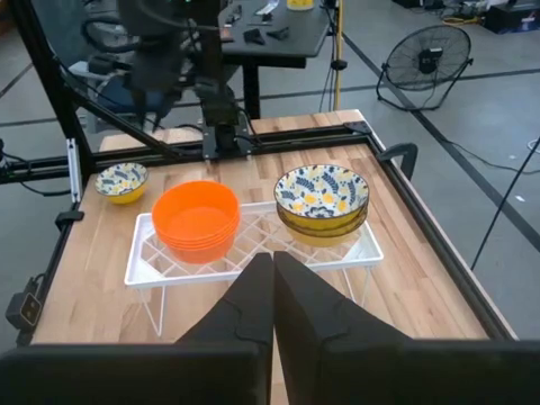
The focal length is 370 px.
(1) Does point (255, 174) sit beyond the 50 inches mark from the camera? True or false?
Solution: false
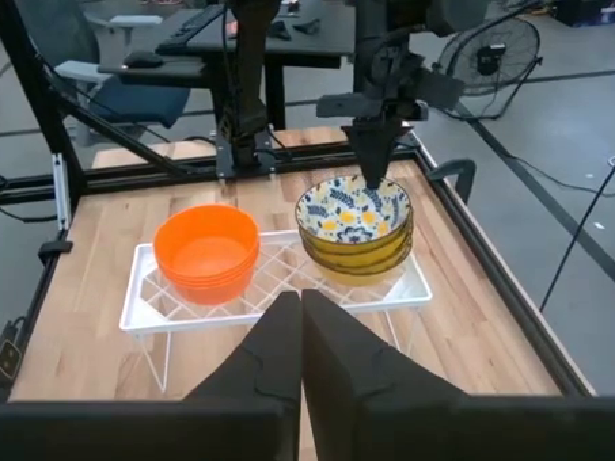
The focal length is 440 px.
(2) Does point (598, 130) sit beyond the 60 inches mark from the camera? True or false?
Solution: true
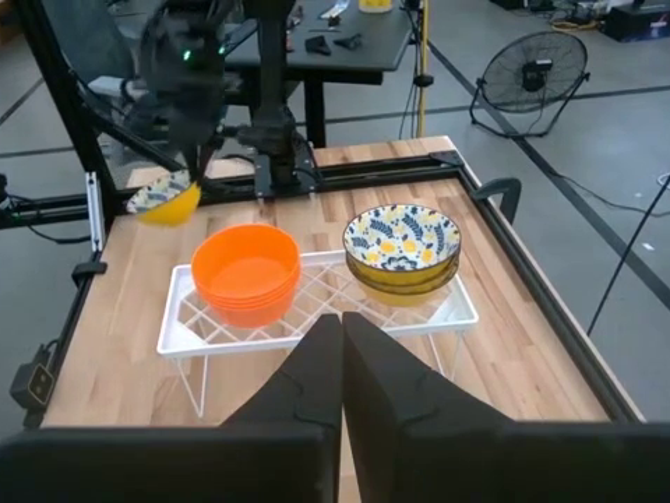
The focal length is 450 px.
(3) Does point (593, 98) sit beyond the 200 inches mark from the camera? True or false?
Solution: false
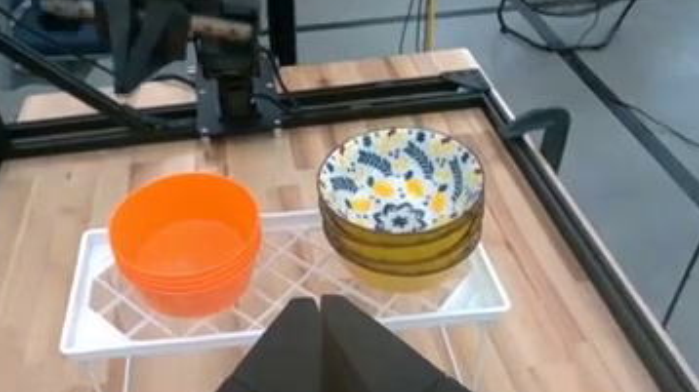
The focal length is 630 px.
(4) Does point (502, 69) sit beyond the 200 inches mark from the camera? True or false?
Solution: false
